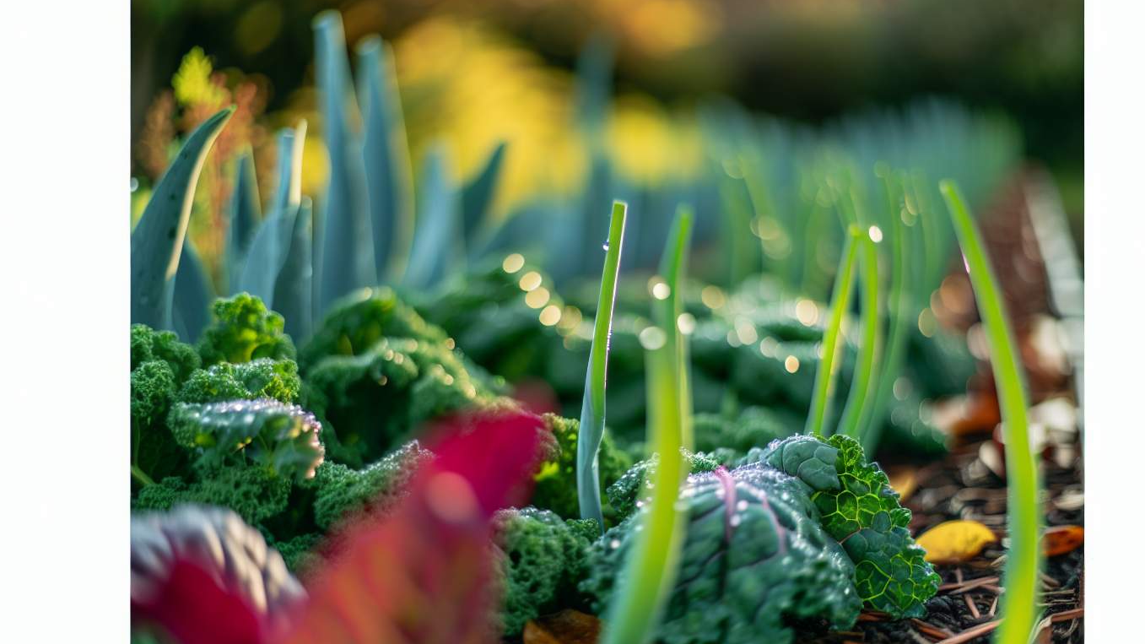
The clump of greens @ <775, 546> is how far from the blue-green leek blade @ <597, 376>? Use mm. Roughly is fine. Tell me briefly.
About 134mm.
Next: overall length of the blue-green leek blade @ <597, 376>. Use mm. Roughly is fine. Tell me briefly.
Probably 177mm.
